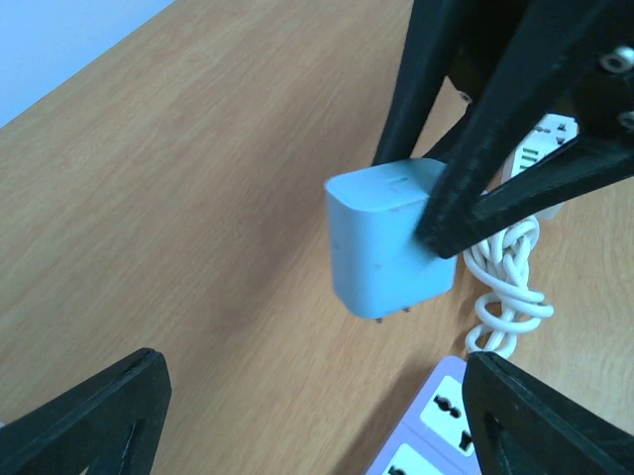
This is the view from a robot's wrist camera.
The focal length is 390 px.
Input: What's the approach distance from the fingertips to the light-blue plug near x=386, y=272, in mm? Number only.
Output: 30
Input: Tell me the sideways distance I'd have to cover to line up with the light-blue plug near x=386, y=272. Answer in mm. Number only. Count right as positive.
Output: 21
